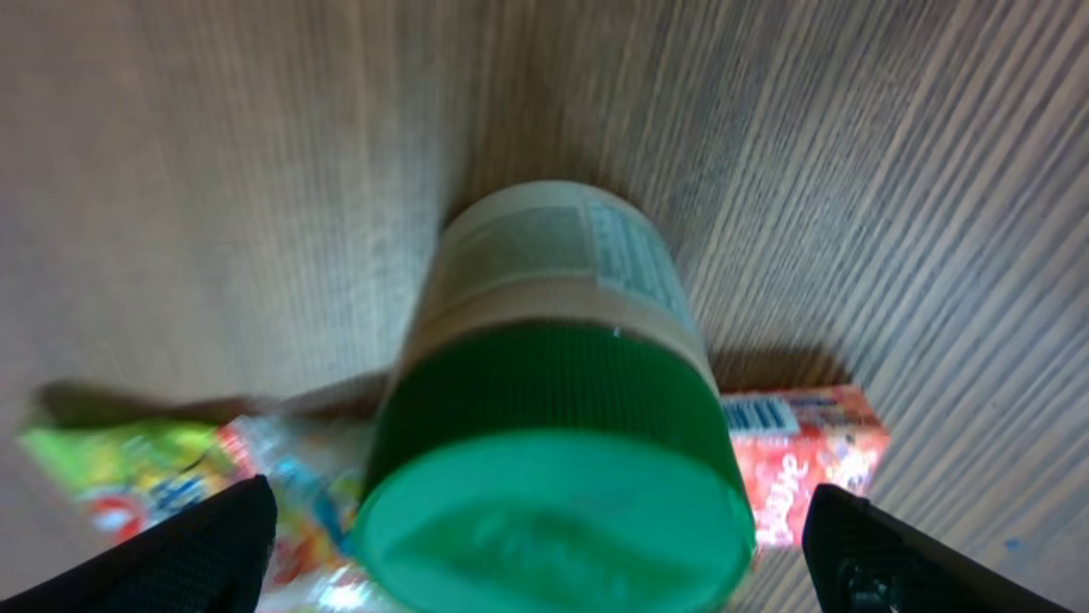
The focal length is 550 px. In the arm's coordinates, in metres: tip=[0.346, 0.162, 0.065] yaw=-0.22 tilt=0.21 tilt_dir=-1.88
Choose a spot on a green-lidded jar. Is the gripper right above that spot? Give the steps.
Green-lidded jar: pixel (553, 491)
Where the gripper would land: (538, 507)
Offset right in the image ~ 0.002 m
Offset up in the image ~ 0.017 m
Image right, in the arm's axes = (cos(yaw), sin(yaw)) = (cos(-0.22), sin(-0.22)) = (0.976, -0.218)
Image up, in the arm's axes = (-sin(yaw), cos(yaw)) = (0.218, 0.976)
Move = offset right * image right + offset up * image up = 0.002 * (0.976, -0.218) + 0.017 * (0.218, 0.976) = (0.006, 0.016) m
Goal = tip + move = (0.346, 0.162) + (0.006, 0.016) = (0.352, 0.178) m
Distance to move = sqrt(0.006**2 + 0.016**2) = 0.017 m
Lined up (within 0.02 m)? 0.017 < 0.02, so yes
